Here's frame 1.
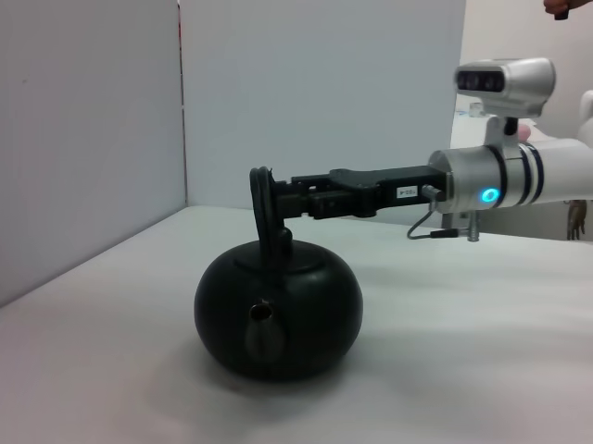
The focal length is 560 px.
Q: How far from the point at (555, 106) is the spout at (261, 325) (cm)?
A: 254.0 centimeters
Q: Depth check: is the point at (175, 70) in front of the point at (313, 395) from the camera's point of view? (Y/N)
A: N
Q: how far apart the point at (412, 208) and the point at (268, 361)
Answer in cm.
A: 48.1 centimeters
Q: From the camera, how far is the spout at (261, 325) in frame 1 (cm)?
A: 38.2 centimeters
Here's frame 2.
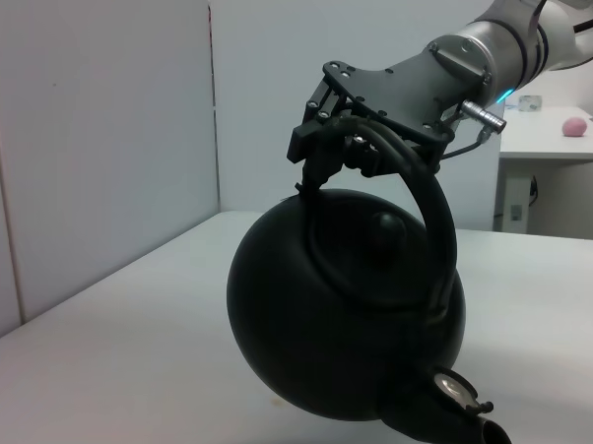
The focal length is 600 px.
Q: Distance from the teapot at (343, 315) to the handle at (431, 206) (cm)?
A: 6.5 centimeters
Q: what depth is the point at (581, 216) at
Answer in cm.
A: 178.6 centimeters
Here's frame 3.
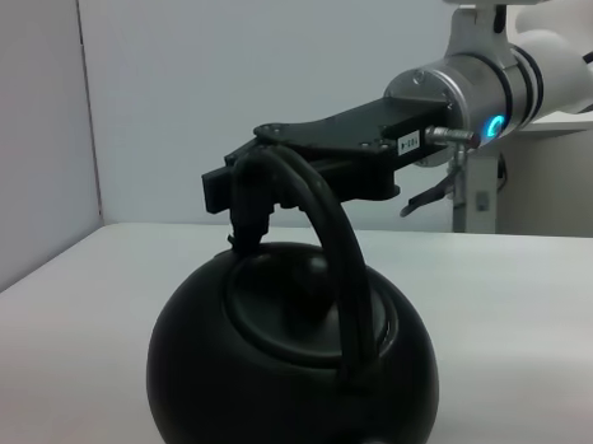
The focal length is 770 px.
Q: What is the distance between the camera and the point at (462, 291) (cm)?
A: 65.6 centimeters
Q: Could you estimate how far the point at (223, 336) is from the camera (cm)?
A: 31.0 centimeters
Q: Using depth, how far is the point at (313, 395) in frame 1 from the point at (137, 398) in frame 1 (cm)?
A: 12.7 centimeters
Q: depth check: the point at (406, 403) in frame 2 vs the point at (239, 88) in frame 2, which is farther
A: The point at (239, 88) in frame 2
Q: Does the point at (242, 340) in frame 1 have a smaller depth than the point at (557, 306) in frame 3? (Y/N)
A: Y
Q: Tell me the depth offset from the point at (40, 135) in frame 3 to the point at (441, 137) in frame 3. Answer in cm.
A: -38.9 centimeters
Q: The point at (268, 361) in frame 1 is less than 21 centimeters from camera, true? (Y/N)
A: N
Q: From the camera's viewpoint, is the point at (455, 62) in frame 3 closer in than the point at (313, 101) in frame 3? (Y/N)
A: Y
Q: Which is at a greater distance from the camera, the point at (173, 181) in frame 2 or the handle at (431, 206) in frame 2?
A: The point at (173, 181) in frame 2
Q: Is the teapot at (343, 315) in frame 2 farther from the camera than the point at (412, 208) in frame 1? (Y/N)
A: N
